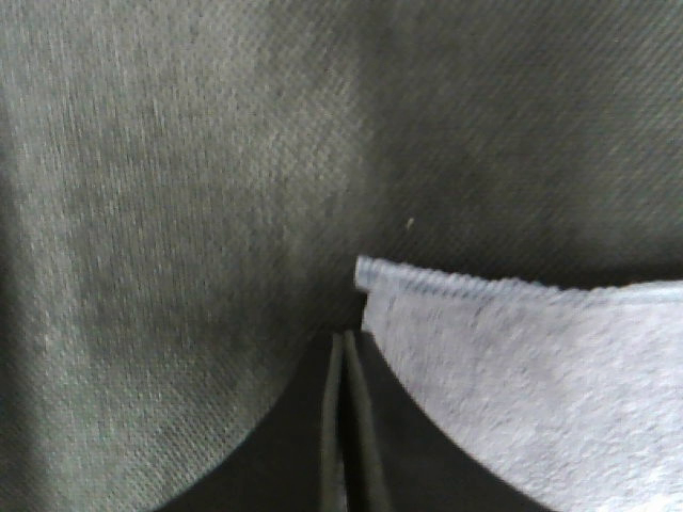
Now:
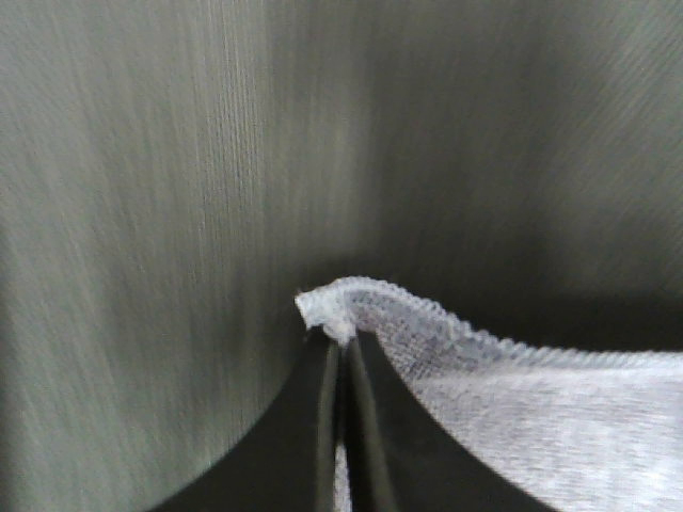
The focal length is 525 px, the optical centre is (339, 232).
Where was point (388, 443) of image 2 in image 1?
on the gripper
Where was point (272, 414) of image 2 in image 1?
on the gripper
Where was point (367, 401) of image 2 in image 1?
on the gripper
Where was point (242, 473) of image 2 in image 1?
on the gripper
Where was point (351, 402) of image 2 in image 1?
on the gripper
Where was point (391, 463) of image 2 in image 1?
on the gripper
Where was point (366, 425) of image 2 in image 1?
on the gripper
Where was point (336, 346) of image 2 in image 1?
on the gripper
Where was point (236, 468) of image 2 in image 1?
on the gripper
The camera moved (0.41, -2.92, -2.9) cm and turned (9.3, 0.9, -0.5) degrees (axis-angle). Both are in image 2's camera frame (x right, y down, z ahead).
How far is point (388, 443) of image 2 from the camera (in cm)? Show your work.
In image 1: it moves with the camera, so can't triangulate
Estimated depth ≈ 7.5 cm
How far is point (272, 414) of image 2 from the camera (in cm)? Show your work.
In image 1: it moves with the camera, so can't triangulate
Estimated depth ≈ 8.3 cm
